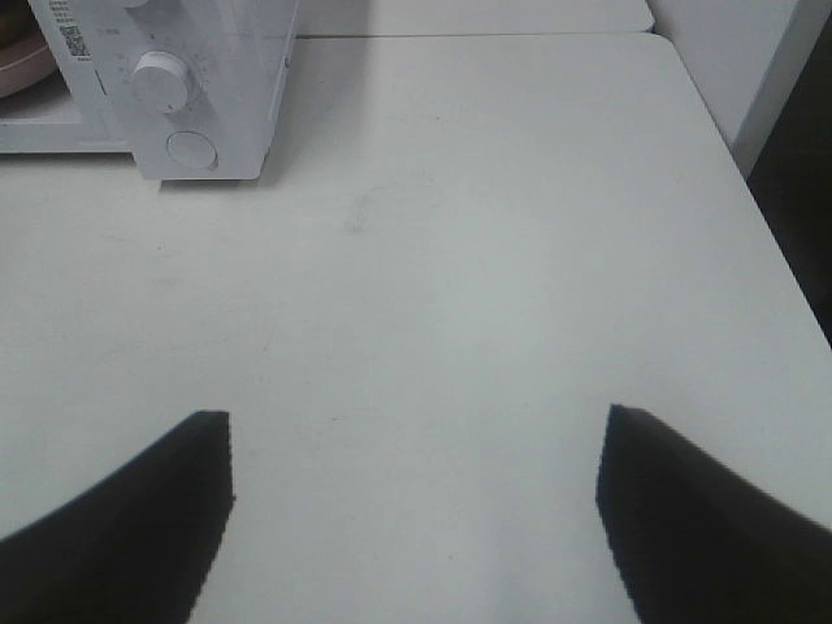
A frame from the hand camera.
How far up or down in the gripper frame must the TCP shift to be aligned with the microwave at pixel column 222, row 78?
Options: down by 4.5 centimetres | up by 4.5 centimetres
up by 4.5 centimetres
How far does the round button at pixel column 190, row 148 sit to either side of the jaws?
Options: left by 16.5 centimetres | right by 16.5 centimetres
left by 16.5 centimetres
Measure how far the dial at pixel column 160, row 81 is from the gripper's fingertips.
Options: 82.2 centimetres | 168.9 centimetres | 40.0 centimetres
40.0 centimetres
